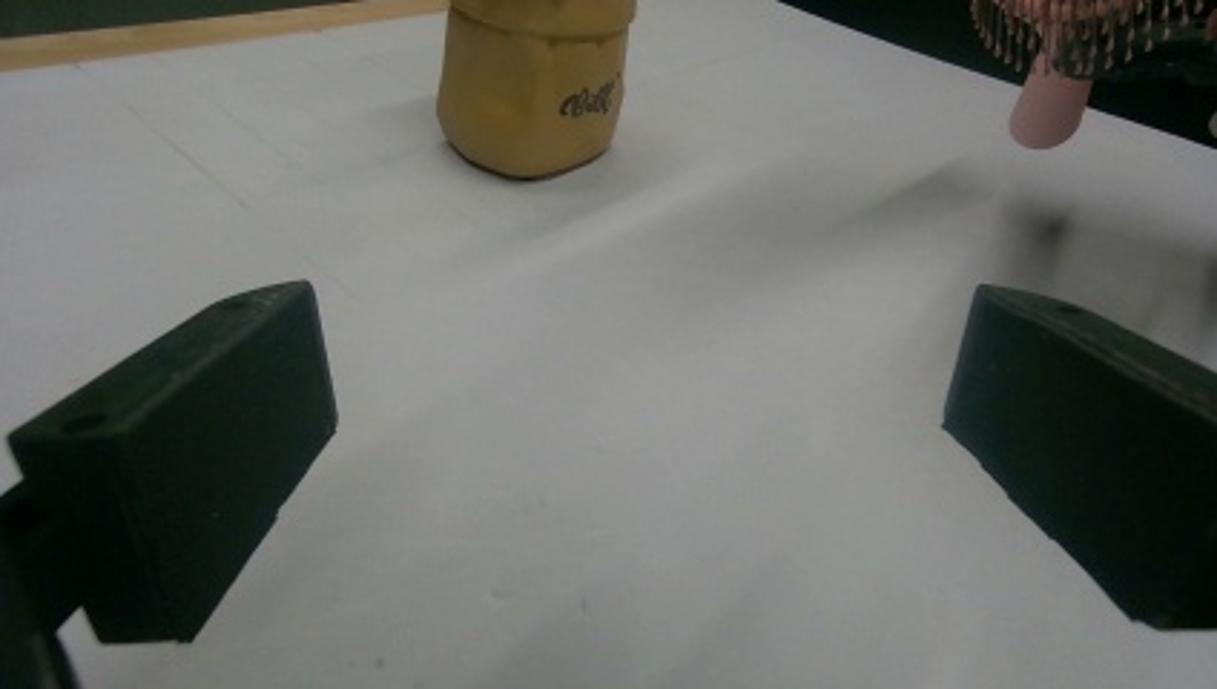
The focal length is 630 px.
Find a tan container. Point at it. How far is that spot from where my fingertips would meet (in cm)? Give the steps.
Where the fingertips would meet: pixel (636, 318), depth ≈ 10.8 cm
Tan container: pixel (532, 78), depth ≈ 24.3 cm
Forward = object depth - fingertip depth = 24.3 - 10.8 = 13.5 cm
Right of the fingertips ≈ -3.5 cm
Down from the fingertips ≈ -9.9 cm
Distance = sqrt(forward^2 + right^2 + down^2) = sqrt(13.5^2 + (-3.5)^2 + (-9.9)^2) = 17.1 cm
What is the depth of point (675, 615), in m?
0.140
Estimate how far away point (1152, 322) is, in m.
0.264
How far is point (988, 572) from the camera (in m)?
0.161
